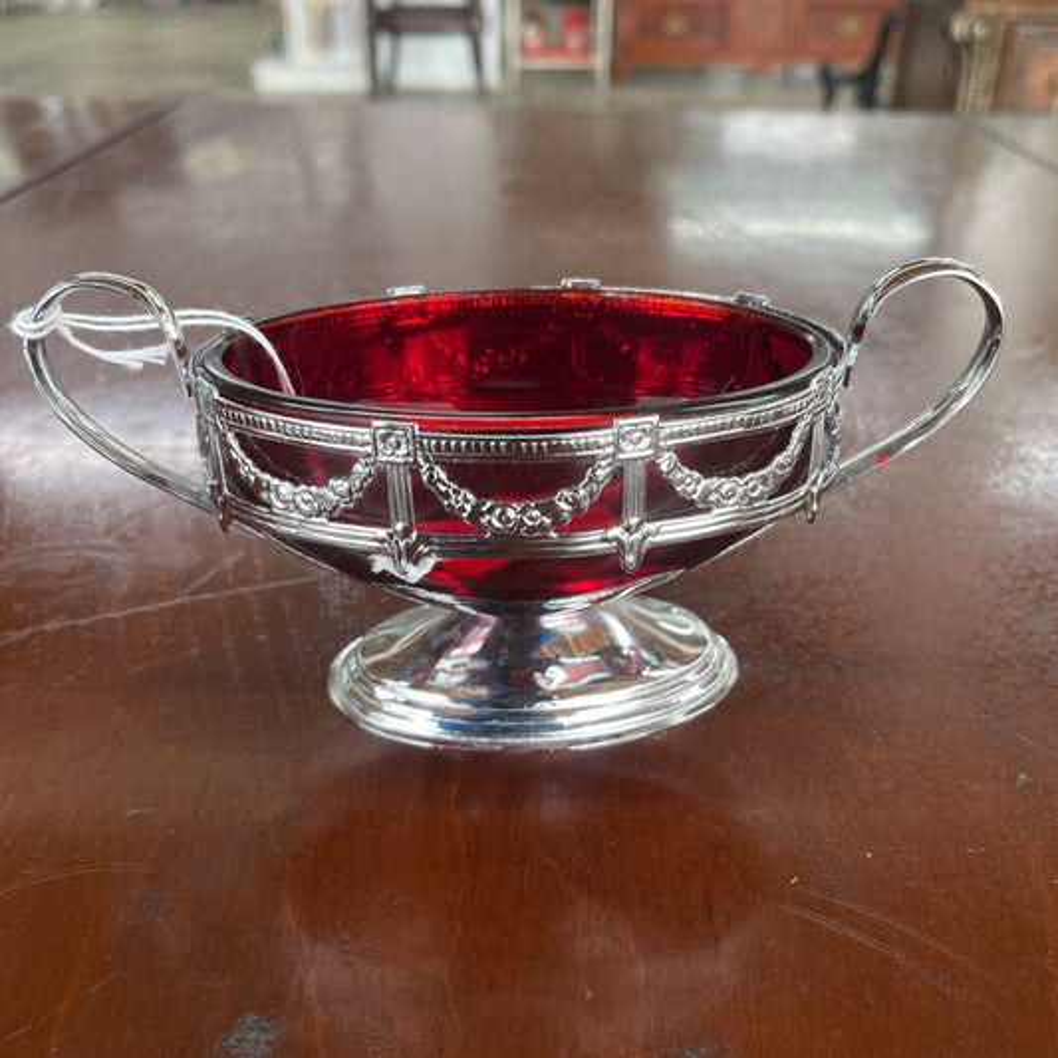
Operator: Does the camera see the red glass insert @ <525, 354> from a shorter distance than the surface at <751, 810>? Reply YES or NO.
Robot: NO
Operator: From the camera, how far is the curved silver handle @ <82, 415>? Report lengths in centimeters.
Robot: 33.9 cm
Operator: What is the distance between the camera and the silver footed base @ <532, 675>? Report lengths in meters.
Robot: 0.339 m
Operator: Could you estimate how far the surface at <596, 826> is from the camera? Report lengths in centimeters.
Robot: 31.2 cm
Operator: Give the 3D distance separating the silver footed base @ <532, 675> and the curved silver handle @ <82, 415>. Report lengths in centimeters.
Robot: 9.1 cm
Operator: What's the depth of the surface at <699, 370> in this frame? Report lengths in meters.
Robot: 0.370 m
